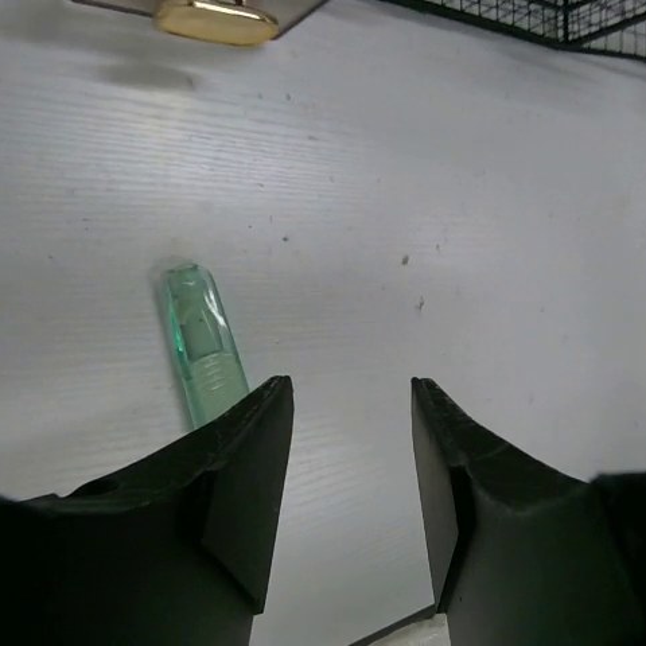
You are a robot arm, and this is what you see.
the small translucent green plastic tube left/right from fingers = 2 inches to the left
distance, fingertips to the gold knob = 5 inches
